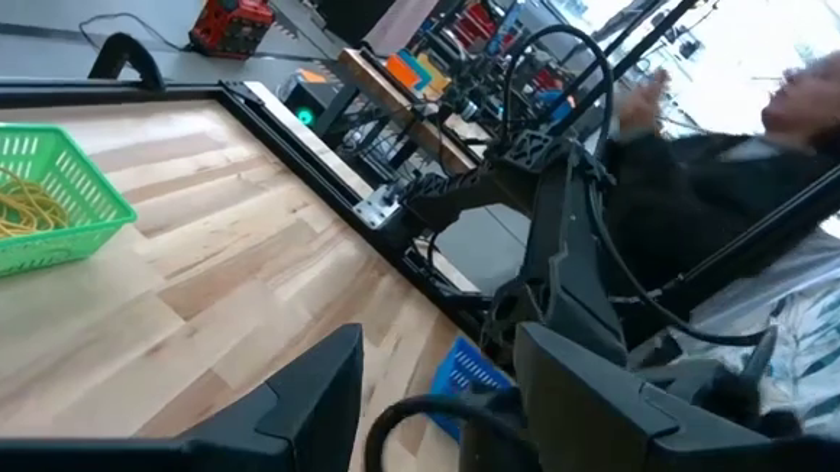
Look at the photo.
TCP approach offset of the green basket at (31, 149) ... 12 inches.
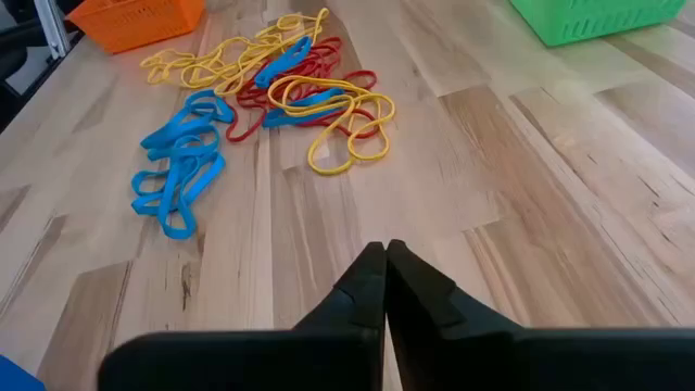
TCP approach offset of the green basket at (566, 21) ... 7 inches.
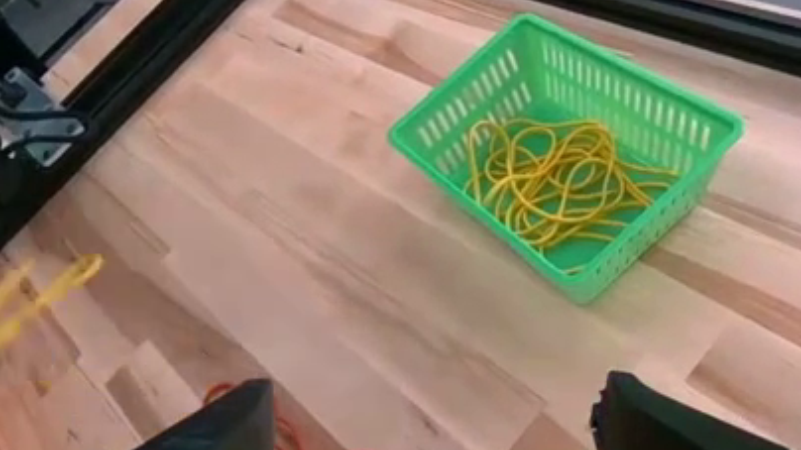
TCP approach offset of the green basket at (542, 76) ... 13 inches.
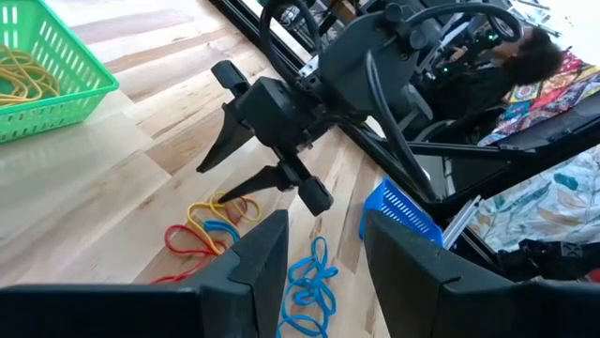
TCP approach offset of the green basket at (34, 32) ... 8 inches.
